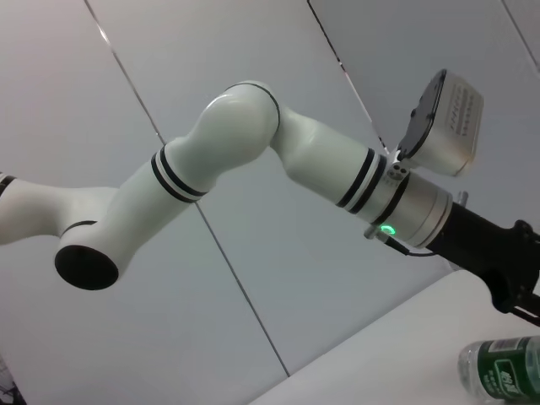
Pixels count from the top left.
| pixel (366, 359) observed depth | 33 inches |
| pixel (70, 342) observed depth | 34 inches |
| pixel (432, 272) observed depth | 41 inches |
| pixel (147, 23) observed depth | 37 inches |
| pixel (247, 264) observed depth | 37 inches |
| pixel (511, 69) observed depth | 28 inches |
